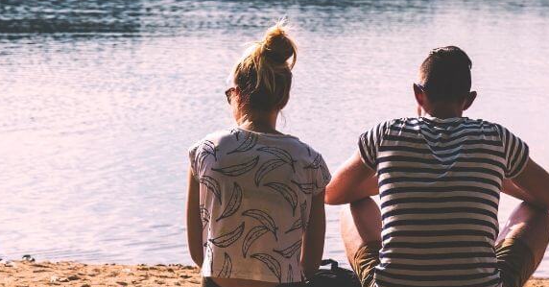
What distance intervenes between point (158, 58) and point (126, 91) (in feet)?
19.7

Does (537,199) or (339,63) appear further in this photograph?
(339,63)

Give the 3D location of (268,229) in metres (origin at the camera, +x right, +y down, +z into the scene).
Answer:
(-0.02, 0.27, 4.07)

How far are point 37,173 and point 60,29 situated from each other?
21.0m

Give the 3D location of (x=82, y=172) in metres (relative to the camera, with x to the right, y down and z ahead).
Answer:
(-1.85, 0.28, 12.47)

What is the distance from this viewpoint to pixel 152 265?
8.39 meters

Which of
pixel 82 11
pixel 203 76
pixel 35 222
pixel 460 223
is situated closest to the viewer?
pixel 460 223

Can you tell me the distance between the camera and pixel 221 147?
13.2ft

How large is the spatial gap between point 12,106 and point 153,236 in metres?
8.24

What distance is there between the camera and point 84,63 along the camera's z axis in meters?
24.0

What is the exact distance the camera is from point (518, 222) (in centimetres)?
411

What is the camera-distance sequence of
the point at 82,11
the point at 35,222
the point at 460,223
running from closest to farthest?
the point at 460,223 → the point at 35,222 → the point at 82,11

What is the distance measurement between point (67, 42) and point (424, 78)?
25.5 m

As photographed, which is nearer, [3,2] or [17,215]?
[17,215]

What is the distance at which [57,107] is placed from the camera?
57.4ft

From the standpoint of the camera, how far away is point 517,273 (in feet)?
13.0

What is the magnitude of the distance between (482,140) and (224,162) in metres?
0.83

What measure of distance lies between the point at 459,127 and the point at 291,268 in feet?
2.49

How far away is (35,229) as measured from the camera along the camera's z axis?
9.92m

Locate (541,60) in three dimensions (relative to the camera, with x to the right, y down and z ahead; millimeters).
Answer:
(5388, -1660, 25647)

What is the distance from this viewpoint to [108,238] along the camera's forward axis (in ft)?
31.7

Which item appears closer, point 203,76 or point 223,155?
point 223,155

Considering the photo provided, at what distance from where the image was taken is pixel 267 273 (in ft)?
13.5
